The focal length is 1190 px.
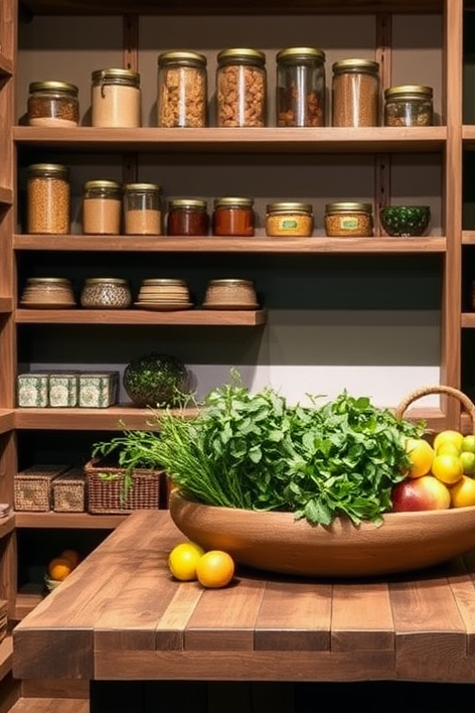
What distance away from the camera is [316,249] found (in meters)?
3.60

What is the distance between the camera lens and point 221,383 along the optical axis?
3.99 meters

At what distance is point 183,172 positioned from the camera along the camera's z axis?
399cm

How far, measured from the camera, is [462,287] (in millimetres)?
3799

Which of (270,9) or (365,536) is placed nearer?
(365,536)

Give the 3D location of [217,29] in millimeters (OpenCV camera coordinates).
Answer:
(-64, -1085, 3981)

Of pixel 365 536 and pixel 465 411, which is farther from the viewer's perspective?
pixel 465 411

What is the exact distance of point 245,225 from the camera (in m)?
3.72

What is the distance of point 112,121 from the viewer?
369 cm

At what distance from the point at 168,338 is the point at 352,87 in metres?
1.03

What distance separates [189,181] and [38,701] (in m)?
1.76

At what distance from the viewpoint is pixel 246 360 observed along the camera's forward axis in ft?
13.0

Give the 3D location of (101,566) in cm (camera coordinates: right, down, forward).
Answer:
(-23, 36, 203)

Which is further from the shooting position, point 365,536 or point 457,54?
point 457,54

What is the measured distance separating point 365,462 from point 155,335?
7.41ft

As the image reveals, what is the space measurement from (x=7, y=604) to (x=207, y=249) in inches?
50.0

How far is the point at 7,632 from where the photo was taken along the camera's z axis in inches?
147

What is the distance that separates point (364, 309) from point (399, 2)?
3.24 ft

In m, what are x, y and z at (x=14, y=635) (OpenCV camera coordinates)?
(-0.31, 0.38, 1.64)

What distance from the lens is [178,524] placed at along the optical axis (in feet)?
6.47

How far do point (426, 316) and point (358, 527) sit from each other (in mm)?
2211
